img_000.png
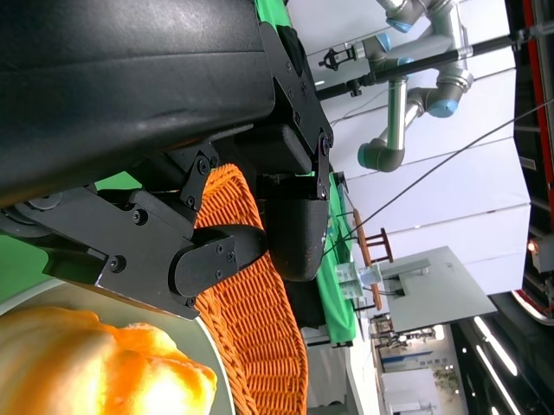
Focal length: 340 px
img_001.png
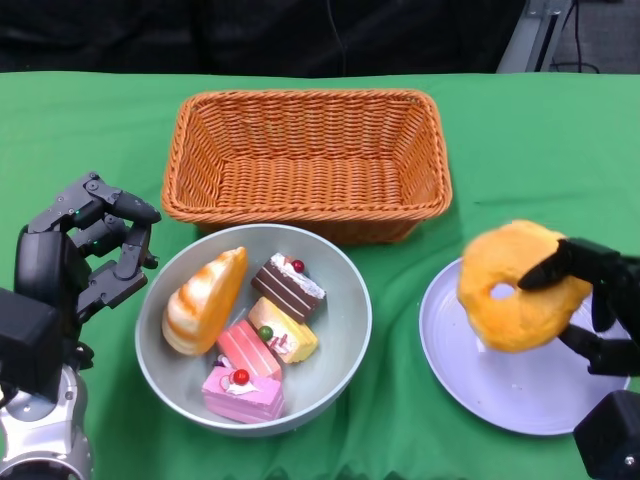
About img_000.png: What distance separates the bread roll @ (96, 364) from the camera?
The estimated depth of the bread roll @ (96, 364) from the camera is 0.12 m.
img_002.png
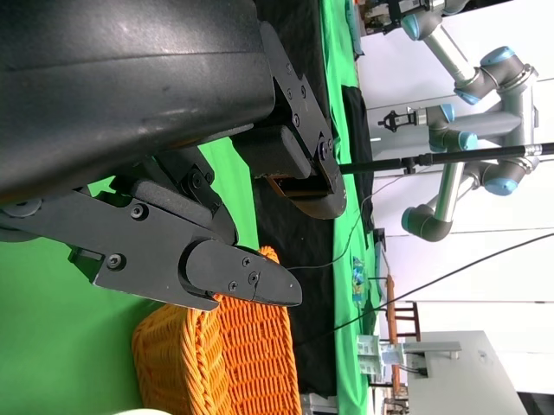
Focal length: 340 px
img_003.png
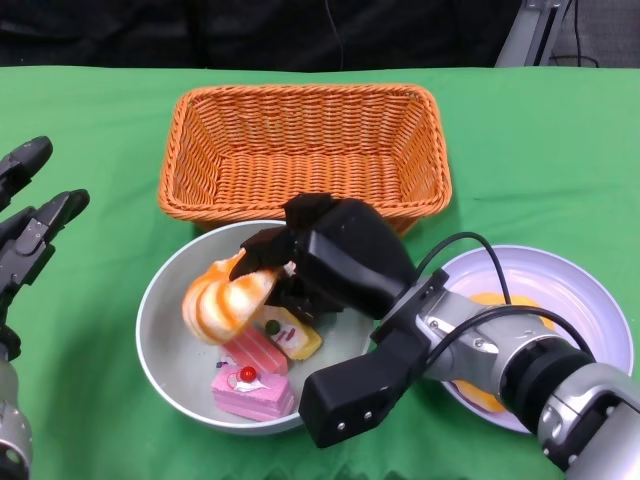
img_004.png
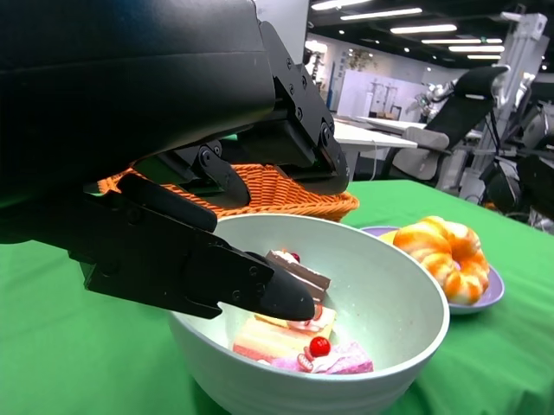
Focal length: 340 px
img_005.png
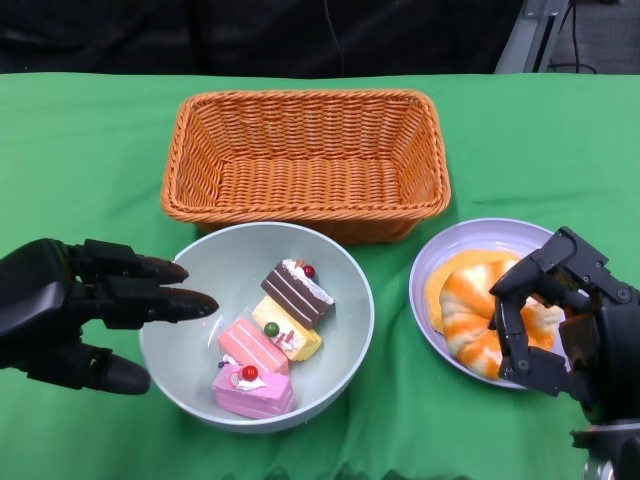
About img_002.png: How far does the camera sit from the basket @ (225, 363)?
The basket @ (225, 363) has a depth from the camera of 0.40 m.
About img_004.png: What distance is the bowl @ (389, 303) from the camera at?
The bowl @ (389, 303) sits 0.28 m from the camera.
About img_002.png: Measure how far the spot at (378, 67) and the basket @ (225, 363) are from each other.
The spot at (378, 67) and the basket @ (225, 363) are 1.64 m apart.
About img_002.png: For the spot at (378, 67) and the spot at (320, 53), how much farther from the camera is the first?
The distance from the camera to the spot at (378, 67) exceeds that to the spot at (320, 53) by 0.90 m.
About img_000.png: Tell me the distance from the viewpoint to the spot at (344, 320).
The distance between the lens and the spot at (344, 320) is 0.91 m.
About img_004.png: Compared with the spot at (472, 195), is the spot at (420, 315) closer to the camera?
Yes.
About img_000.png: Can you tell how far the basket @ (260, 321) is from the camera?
From the lens, the basket @ (260, 321) is about 0.43 m away.
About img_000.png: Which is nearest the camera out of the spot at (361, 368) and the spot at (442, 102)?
Weighing the spot at (361, 368) against the spot at (442, 102) for camera distance, the nearer is the spot at (361, 368).
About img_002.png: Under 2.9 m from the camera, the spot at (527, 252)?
Yes.
